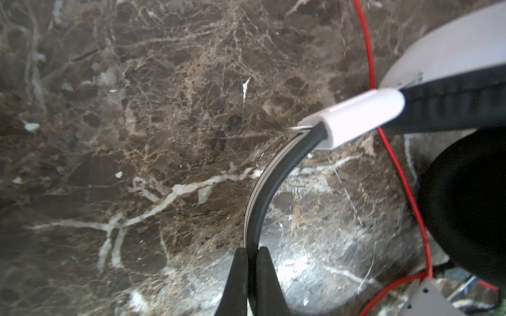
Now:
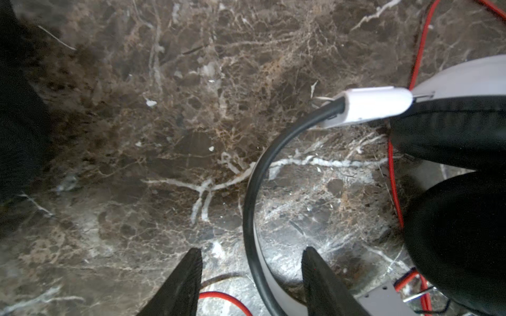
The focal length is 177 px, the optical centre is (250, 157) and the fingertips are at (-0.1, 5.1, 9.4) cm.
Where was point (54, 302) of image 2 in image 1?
out of view
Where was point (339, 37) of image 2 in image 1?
[272, 24]
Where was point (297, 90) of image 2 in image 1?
[226, 91]
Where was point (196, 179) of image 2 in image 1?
[101, 215]
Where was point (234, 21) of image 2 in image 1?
[138, 16]
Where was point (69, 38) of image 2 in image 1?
out of view
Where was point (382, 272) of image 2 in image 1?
[351, 295]
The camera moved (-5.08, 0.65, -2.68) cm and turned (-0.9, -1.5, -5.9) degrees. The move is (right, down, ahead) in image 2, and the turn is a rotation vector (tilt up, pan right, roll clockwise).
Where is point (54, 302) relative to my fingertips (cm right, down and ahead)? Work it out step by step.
Match in image 1: out of view, so can't triangulate
Depth by eye: about 12.6 cm
Right of the camera: about -14.0 cm
Down from the camera: about 9.7 cm
Offset = (right, down, depth) - fingertips = (-14.0, 9.7, 12.6) - (-0.1, 5.1, 9.4) = (-13.9, 4.6, 3.2) cm
Is that point where the fingertips would close? no
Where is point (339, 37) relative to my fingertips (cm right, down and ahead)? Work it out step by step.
Match in image 1: (272, 24)
Lens distortion: small
Without the rotation = (272, 24) rotated by (0.9, 1.5, 5.9) degrees = (291, 22)
Disparity in x = 291 - 339 = -48 px
Pixels from centre = 291 - 250 = 41 px
Depth = (focal length * move right - pixels from centre * move ahead) / disparity = (177 * (-5.08) - 41 * (-2.68)) / (-48) = (-899.16 - (-109.88)) / (-48) = -789.28 / (-48) = 16.4 cm
Right of the camera: about 8.2 cm
Down from the camera: about -10.4 cm
Offset = (right, down, depth) - fingertips = (8.2, -10.4, 16.4) - (-0.1, 5.1, 9.4) = (8.3, -15.5, 7.0) cm
Is that point where the fingertips would close? no
